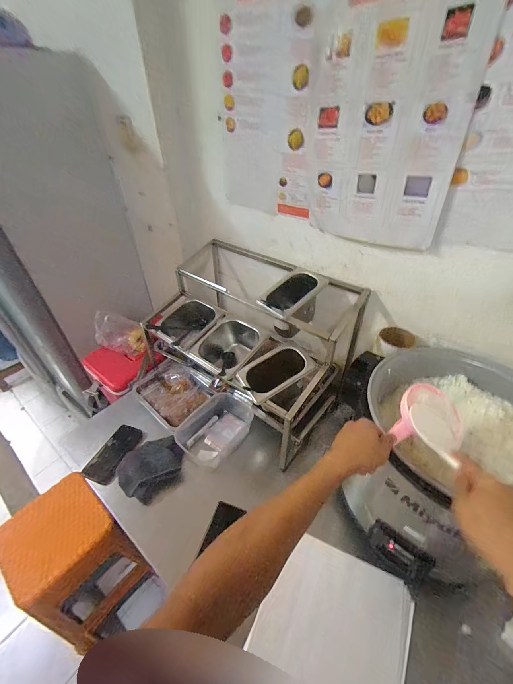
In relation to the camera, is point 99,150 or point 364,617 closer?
point 364,617

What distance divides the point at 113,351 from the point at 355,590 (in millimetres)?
989

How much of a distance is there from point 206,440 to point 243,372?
0.836ft

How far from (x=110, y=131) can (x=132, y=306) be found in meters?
0.620

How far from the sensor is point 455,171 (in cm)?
51.4

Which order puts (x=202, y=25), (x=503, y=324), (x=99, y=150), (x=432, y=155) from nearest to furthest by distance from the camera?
1. (x=432, y=155)
2. (x=503, y=324)
3. (x=202, y=25)
4. (x=99, y=150)

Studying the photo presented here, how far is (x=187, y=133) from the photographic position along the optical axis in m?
0.819

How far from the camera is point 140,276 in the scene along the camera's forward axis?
1.250 metres

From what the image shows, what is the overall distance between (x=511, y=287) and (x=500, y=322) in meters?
0.074

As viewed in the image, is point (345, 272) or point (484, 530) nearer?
point (484, 530)

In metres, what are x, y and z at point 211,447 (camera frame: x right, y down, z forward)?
(-0.125, 0.294, 0.807)

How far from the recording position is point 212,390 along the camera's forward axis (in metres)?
0.916

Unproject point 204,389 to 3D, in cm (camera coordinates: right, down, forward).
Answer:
(-16.6, 15.0, 92.0)

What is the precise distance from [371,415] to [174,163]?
868mm

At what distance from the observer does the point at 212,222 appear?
95.2cm

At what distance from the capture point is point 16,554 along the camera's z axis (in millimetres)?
840

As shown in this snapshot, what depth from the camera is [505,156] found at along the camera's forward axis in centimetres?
46.8

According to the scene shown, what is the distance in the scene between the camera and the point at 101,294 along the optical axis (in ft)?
3.804

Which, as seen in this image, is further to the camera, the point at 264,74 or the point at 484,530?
the point at 264,74

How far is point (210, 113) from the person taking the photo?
2.435 ft

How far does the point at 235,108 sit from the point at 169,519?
3.275 ft

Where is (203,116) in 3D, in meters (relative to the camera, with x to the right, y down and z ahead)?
(-0.138, -0.583, 0.752)

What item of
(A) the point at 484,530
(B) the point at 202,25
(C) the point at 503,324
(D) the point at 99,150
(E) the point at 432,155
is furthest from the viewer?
(D) the point at 99,150
